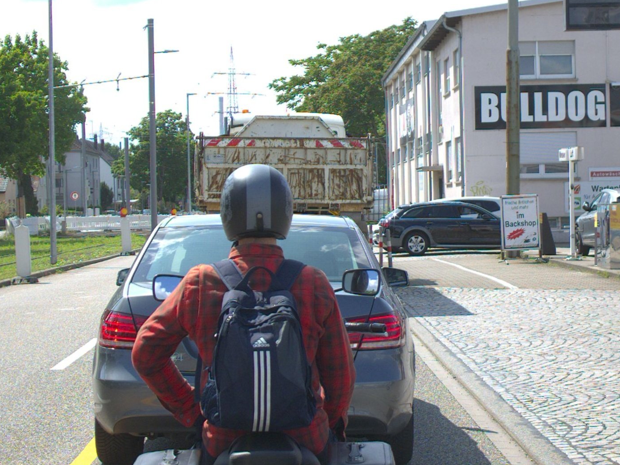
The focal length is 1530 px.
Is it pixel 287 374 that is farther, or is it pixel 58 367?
pixel 58 367

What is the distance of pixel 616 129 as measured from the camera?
163ft

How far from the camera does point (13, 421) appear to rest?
10.9m

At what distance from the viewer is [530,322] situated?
18.5m

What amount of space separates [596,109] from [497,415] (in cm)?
3936

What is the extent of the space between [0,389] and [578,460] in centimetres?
557

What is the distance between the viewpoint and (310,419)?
4619 mm

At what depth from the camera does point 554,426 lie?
34.2ft

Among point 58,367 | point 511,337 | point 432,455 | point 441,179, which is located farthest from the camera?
point 441,179

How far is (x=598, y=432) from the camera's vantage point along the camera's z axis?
32.8 feet

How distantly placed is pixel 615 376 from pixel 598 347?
2386 millimetres

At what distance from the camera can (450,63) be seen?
59148mm

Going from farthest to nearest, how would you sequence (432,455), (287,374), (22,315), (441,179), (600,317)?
(441,179) → (22,315) → (600,317) → (432,455) → (287,374)

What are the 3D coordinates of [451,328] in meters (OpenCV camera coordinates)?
(1.70, 1.15, 18.49)

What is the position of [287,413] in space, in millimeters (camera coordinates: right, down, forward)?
(-68, 539, 4570)

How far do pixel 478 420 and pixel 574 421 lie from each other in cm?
86

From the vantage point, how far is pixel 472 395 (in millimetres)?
12434

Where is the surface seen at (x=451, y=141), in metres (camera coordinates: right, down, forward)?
(5.49, -3.53, 59.41)

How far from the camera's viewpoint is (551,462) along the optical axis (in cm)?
904

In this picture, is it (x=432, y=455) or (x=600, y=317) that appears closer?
(x=432, y=455)

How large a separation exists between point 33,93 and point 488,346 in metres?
60.7

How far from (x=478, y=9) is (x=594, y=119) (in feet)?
17.0

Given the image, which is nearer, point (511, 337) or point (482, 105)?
point (511, 337)
